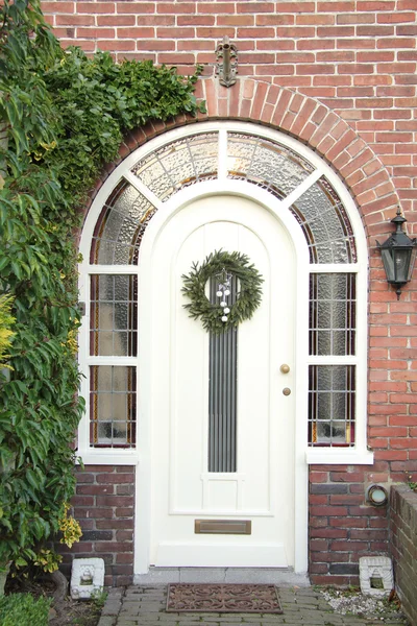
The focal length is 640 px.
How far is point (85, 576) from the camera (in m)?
4.059
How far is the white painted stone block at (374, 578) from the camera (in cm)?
408.2
